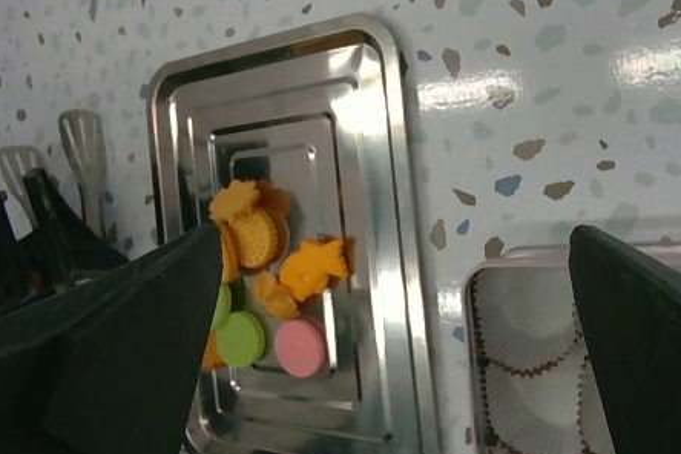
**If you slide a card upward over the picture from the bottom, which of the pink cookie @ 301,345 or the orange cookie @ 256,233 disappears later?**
The orange cookie.

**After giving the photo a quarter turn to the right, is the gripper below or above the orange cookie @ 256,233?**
Below.

